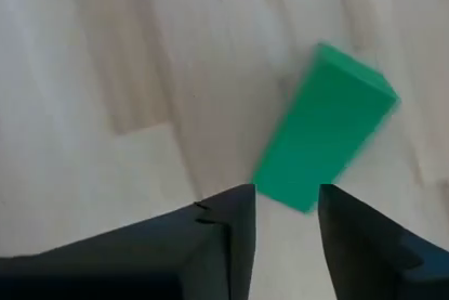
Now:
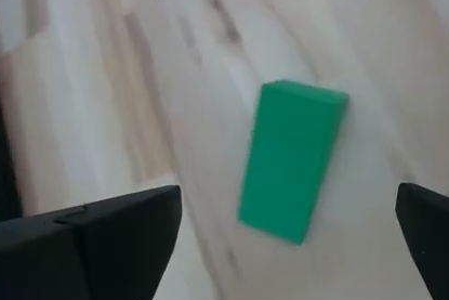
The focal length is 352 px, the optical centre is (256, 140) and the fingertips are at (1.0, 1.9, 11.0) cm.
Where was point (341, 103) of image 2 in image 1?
[395, 98]
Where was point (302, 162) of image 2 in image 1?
[339, 145]
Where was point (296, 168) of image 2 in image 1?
[332, 149]
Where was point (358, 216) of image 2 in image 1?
[364, 191]
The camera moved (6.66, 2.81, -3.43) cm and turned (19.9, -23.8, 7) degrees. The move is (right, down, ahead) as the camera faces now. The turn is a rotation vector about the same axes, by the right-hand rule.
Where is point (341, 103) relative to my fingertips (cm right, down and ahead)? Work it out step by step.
Match in image 1: (395, 98)
Lens distortion: small
With the camera's turn undone = (395, 98) rotated by (-19.9, 23.8, -7) degrees = (616, 196)
Shift in x = 616 - 341 = 275 px
Pixels from centre = 616 - 256 = 360 px
Depth = (focal length * move right - pixels from centre * move ahead) / shift = (352 * 6.66 - 360 * (-3.43)) / 275 = (2344.32 - (-1234.8)) / 275 = 3579.12 / 275 = 13.0 cm
Right of the camera = (x - centre x) * depth / focal length = (341 - 256) * 13.0 / 352 = 3.1 cm
Down from the camera = (y - centre y) * depth / focal length = (103 - 140) * 13.0 / 352 = -1.4 cm
Offset = (right, down, depth) - fingertips = (3.1, -1.4, 13.0) - (1.0, 1.9, 11.0) = (2.1, -3.3, 2.0) cm
Between the fingers? no
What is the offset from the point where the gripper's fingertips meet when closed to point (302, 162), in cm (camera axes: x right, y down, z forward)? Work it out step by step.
Match in image 1: (339, 145)
Lens distortion: small
With the camera's turn undone = (339, 145) rotated by (-19.9, 23.8, -7) degrees = (546, 266)
Shift in x = 546 - 302 = 244 px
Pixels from centre = 546 - 256 = 290 px
Depth = (focal length * move right - pixels from centre * move ahead) / shift = (352 * 6.66 - 290 * (-3.43)) / 244 = (2344.32 - (-994.7)) / 244 = 3339.02 / 244 = 13.7 cm
Right of the camera = (x - centre x) * depth / focal length = (302 - 256) * 13.7 / 352 = 1.8 cm
Down from the camera = (y - centre y) * depth / focal length = (162 - 140) * 13.7 / 352 = 0.9 cm
Offset = (right, down, depth) - fingertips = (1.8, 0.9, 13.7) - (1.0, 1.9, 11.0) = (0.8, -1.0, 2.7) cm
Between the fingers? no
